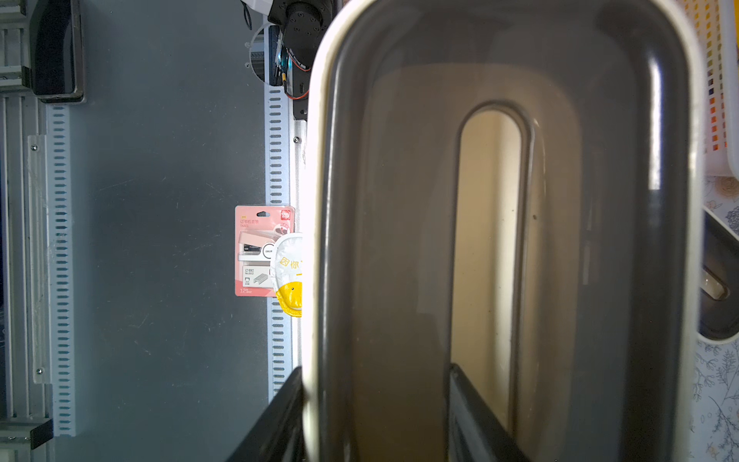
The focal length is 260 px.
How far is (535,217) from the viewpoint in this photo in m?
0.09

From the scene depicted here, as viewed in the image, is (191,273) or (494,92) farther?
(191,273)

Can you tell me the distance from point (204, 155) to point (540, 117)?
482mm

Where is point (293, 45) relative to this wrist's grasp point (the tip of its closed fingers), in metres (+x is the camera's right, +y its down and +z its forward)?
(-0.104, -0.277, 0.239)

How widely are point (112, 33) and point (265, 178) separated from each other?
0.35 meters

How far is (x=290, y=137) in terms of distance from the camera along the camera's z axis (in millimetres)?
413

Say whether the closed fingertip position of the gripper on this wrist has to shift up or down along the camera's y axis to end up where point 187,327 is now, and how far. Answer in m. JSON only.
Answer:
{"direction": "down", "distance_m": 0.093}

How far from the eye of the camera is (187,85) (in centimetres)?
42.4

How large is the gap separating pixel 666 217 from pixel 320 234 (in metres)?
0.10

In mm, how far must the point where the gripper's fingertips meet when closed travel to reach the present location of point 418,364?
20

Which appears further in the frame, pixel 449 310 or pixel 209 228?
pixel 209 228

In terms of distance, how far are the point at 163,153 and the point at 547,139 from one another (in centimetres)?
53.9

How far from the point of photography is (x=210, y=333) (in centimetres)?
42.2

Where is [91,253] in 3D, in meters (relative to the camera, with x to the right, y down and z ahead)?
(-0.476, 0.031, 0.435)

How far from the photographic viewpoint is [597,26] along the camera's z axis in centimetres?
7.0

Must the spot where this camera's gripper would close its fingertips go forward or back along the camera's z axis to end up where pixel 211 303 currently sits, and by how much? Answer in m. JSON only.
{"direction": "forward", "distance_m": 0.327}

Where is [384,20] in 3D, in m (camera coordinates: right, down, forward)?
(0.003, -0.055, 0.072)

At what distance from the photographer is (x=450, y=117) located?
0.08m

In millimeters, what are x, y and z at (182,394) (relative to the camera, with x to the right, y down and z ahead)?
(-316, 248, 425)

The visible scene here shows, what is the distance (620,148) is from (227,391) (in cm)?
53.5

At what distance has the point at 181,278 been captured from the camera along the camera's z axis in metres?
0.42

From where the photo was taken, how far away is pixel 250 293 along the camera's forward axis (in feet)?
1.35

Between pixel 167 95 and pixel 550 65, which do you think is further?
pixel 167 95

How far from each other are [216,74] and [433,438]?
0.53 m

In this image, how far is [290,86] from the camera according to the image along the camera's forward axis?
41.2 cm
